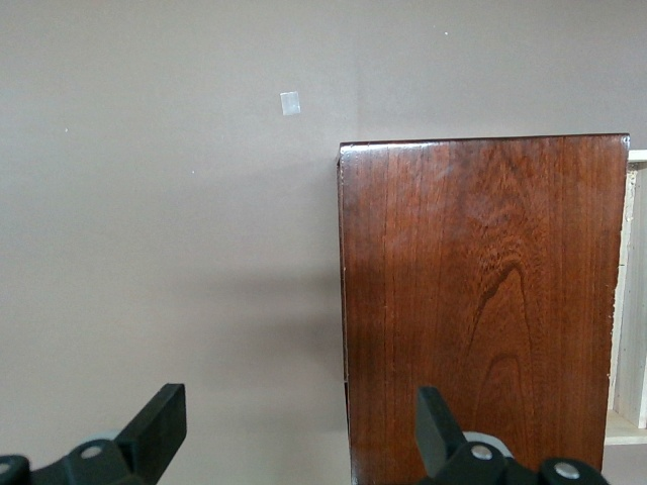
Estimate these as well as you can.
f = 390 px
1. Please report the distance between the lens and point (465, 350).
About 0.373 meters.
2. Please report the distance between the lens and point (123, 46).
About 0.526 meters.
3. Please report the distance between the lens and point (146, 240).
About 0.570 meters.
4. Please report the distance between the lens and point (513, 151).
About 0.343 meters.
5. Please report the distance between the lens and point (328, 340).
About 0.594 meters.
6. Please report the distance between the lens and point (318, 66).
About 0.530 meters.
